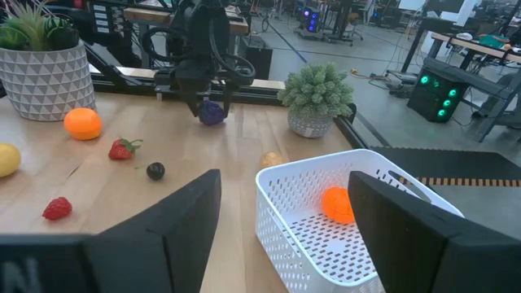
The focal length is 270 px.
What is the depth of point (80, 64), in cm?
47.9
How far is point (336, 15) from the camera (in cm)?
491.4
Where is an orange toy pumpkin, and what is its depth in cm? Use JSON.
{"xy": [82, 122], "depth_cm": 42.7}
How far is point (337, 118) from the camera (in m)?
0.629
